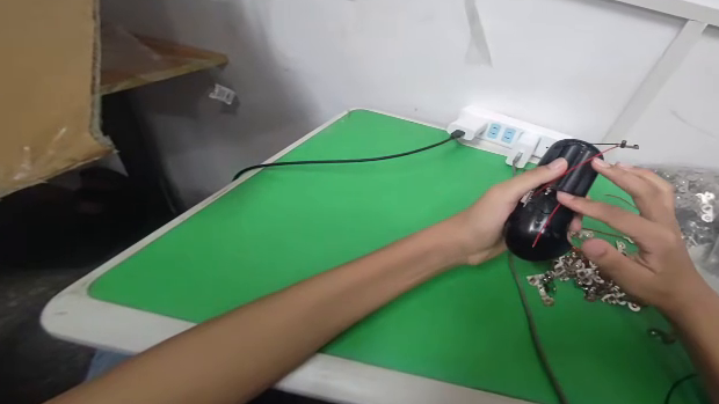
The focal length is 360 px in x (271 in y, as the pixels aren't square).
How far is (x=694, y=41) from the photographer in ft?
0.932

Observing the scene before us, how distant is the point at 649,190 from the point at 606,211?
0.139ft

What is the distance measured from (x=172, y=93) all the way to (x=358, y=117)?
0.400 m

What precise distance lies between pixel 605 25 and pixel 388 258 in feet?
1.357

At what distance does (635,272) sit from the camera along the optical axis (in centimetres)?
24.8

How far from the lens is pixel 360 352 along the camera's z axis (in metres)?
0.356

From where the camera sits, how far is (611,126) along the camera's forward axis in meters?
0.446

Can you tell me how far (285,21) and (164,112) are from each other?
1.359ft

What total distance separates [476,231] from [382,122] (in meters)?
0.345

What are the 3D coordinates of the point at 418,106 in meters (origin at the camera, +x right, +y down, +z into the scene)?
(0.079, -0.196, 0.594)

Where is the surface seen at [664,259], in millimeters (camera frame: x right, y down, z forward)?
(219, 71, 241)

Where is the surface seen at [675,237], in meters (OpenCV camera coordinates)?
(0.232, 0.051, 0.239)

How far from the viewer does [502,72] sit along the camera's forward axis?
1.513 ft

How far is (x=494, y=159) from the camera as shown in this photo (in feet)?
1.633

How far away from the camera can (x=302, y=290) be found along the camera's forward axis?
32.2cm

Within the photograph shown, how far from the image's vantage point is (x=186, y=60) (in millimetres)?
644

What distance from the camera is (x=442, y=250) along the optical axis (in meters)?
0.316

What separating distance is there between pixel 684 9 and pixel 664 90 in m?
0.144
